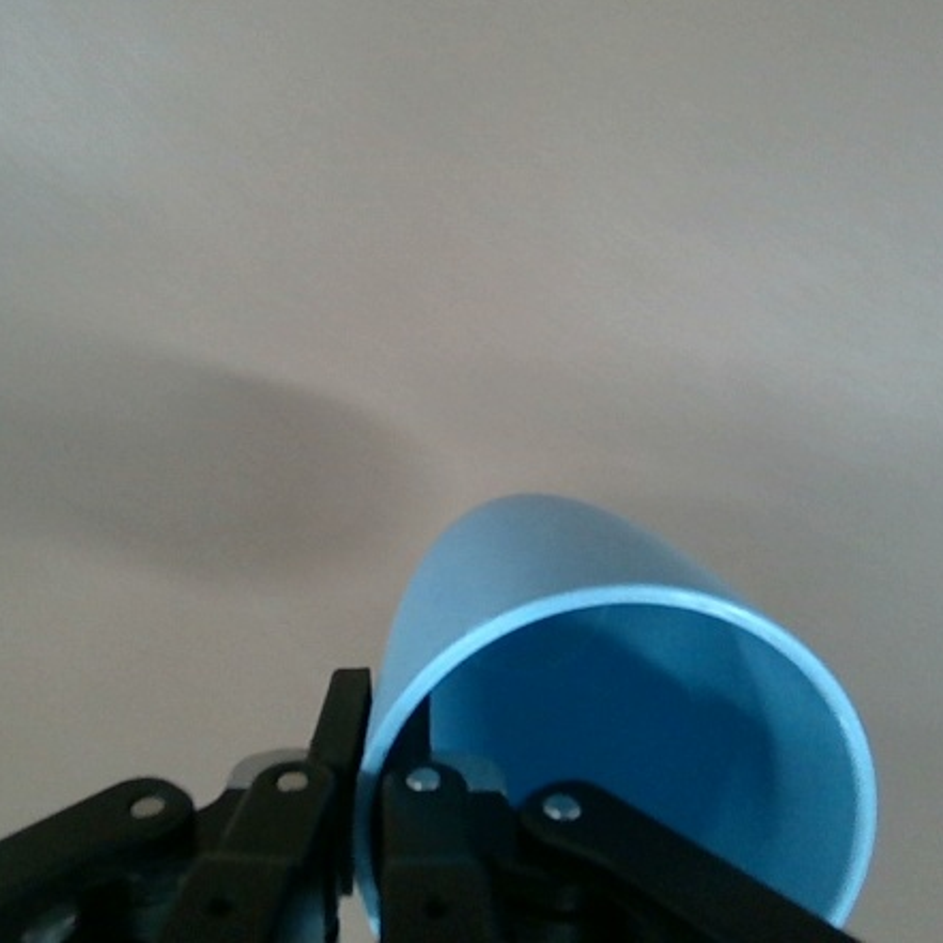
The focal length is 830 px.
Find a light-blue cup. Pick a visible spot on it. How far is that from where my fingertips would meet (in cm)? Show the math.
Where the fingertips would meet: at (378, 752), depth ≈ 16.4 cm
Light-blue cup: at (574, 648), depth ≈ 22.3 cm
Ahead = object depth − fingertip depth = 22.3 − 16.4 = 5.9 cm
Right of the fingertips ≈ 4.9 cm
Down from the fingertips ≈ -0.6 cm
Distance = √(ahead² + right² + down²) = √(5.9² + 4.9² + (-0.6)²) = 7.7 cm
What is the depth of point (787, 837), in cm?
14.0
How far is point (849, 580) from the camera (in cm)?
32.1
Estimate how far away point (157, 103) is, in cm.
27.0
